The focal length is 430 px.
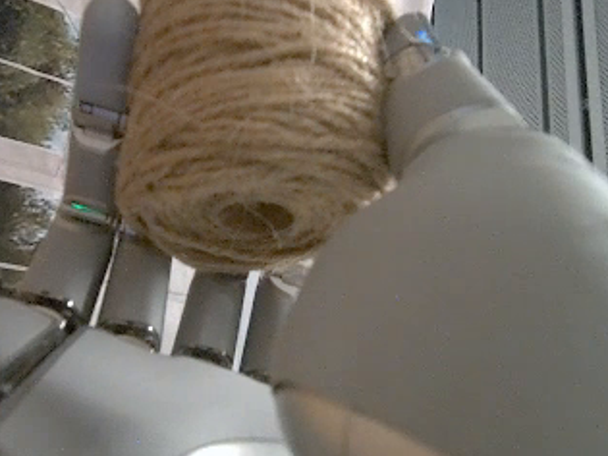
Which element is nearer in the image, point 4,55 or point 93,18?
point 93,18

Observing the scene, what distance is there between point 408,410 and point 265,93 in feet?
0.195

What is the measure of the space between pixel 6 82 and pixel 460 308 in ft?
1.664

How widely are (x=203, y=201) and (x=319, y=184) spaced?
24mm

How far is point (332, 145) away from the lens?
0.088m

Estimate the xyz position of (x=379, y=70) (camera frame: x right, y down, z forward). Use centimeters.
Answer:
(1.5, -3.1, 9.9)

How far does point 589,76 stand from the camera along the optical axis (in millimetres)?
1357

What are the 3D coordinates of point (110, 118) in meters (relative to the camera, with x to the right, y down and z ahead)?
(-0.047, -0.024, 0.100)

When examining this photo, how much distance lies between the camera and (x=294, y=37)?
3.51 inches

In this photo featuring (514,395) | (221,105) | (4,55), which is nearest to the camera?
(514,395)

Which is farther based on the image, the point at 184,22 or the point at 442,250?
the point at 184,22

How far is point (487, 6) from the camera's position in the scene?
1670 mm

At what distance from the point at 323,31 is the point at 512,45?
66.66 inches

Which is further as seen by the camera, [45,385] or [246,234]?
[246,234]

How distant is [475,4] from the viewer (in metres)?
1.707

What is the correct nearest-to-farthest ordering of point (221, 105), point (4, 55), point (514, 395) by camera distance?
point (514, 395)
point (221, 105)
point (4, 55)

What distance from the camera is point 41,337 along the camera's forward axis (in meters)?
0.070

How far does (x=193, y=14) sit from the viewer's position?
0.091 m

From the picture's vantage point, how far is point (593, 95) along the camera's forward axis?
133.7 centimetres

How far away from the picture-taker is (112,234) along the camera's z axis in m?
0.105

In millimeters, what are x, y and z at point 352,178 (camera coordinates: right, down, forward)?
(9, -9, 92)

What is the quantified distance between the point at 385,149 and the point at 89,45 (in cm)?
7.3
